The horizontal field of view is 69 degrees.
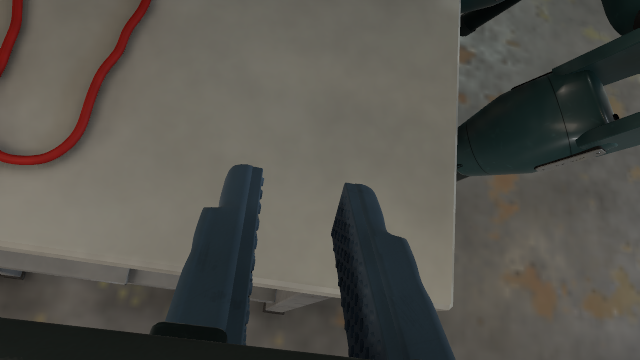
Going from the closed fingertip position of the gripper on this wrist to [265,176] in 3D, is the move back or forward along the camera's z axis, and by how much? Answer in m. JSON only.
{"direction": "forward", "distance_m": 0.164}

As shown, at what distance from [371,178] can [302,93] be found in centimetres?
8.1

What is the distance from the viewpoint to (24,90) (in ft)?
0.994

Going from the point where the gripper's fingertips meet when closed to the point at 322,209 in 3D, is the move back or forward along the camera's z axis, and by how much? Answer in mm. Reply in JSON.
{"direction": "forward", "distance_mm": 165}

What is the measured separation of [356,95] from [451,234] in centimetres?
12.4

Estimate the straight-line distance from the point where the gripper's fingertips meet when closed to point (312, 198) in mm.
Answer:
166

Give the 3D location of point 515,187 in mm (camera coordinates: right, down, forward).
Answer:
(541, 21, 1281)

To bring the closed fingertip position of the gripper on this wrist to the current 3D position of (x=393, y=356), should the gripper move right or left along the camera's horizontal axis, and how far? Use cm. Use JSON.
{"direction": "right", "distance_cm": 2.1}

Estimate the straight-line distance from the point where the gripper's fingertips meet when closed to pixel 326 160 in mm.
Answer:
178

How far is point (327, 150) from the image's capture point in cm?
33.1

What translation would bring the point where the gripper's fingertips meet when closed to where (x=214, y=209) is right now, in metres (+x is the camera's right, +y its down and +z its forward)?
(-0.019, 0.001, -0.036)

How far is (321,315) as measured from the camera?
1078mm

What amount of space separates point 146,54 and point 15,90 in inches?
3.37

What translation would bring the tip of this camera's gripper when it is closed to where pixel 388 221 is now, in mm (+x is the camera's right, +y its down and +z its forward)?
(55, 22, 171)

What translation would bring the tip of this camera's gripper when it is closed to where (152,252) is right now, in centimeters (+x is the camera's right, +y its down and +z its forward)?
(-9.7, 3.8, 13.5)

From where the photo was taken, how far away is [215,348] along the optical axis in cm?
6.2

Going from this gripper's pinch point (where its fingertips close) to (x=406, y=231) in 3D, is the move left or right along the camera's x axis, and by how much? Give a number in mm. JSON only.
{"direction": "right", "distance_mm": 68}

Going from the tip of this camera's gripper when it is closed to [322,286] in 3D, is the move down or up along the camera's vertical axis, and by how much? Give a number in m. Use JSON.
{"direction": "down", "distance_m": 0.062}

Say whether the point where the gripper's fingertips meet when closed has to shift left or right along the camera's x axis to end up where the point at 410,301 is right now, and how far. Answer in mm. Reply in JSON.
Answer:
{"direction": "right", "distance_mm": 27}

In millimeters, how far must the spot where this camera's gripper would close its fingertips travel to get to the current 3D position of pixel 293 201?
163
